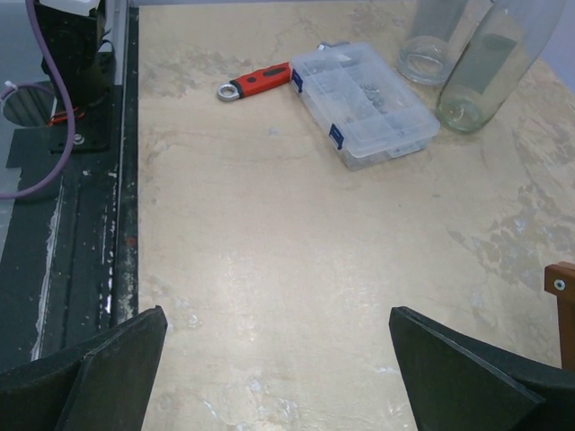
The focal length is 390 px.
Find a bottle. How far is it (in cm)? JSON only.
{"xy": [513, 33], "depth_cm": 44.3}
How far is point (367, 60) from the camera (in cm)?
58.4
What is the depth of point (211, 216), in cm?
45.9
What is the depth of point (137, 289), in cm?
40.4
